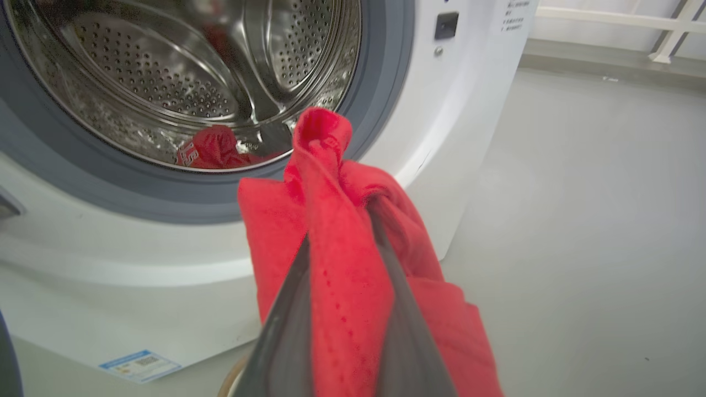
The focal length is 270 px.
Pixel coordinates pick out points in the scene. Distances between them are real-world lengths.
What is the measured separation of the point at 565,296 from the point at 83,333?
2.618ft

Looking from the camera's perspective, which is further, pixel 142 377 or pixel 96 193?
pixel 142 377

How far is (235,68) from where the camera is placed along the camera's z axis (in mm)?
564

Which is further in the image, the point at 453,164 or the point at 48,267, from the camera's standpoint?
the point at 453,164

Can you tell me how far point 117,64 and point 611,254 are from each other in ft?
3.623

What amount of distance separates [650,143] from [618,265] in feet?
2.010

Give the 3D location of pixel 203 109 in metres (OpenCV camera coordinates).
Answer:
(-0.323, -0.180, 0.599)

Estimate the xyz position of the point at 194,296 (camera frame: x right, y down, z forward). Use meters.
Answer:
(-0.201, 0.138, 0.350)

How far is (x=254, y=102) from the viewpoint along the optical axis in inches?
24.55

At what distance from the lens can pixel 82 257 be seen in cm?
26.9

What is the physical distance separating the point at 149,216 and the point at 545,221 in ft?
2.634

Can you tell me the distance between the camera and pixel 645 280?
54.5 centimetres

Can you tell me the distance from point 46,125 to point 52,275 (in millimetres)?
150

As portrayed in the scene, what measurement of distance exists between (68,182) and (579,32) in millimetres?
2125

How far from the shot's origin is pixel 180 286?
0.328 meters

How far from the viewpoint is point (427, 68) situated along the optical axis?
11.11 inches

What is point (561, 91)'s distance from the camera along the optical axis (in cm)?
114.1

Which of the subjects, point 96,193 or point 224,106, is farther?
point 224,106

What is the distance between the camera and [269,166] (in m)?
0.367

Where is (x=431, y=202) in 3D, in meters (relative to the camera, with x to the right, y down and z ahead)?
(0.123, 0.018, 0.414)

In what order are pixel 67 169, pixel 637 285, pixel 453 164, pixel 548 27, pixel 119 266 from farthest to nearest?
pixel 548 27, pixel 637 285, pixel 453 164, pixel 119 266, pixel 67 169

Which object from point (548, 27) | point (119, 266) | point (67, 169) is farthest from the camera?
point (548, 27)

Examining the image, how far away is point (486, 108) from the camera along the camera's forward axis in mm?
325
